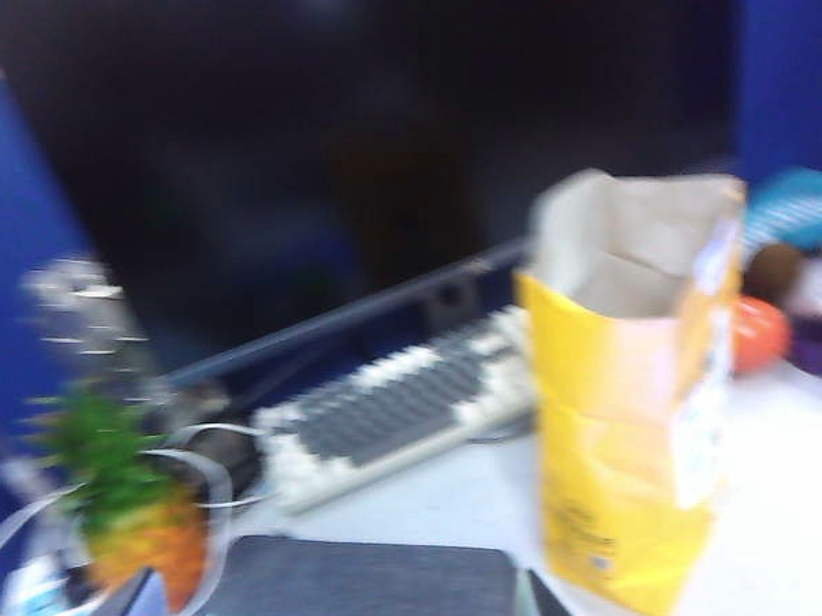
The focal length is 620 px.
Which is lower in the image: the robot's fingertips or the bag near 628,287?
The robot's fingertips are lower in the image.
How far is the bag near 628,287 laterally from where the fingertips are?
Roughly 168 mm right for the bag near 628,287.
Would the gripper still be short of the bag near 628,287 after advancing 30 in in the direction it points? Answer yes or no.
no
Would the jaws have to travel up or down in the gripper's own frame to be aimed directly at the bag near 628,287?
Move down.
